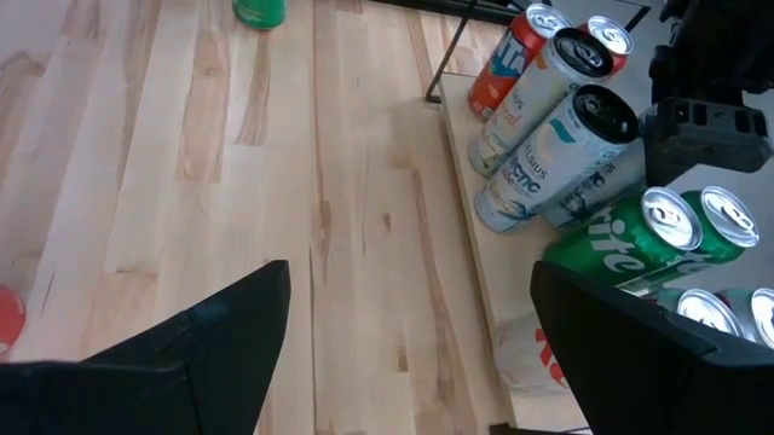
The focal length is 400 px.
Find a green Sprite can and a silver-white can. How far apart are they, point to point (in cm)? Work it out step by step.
Green Sprite can: pixel (637, 236), depth: about 29.5 cm
Silver-white can: pixel (571, 64), depth: about 30.5 cm
Difference across the image: about 14.1 cm
Depth difference = 30.5 - 29.5 = 1.0 cm
Straight-line distance = sqrt(difference across the image^2 + depth difference^2) = sqrt(14.1^2 + 1.0^2) = 14.1 cm
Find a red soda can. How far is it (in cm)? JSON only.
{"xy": [541, 19], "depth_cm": 37.7}
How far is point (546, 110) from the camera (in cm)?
33.4
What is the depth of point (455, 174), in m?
0.478
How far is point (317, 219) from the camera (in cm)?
40.5
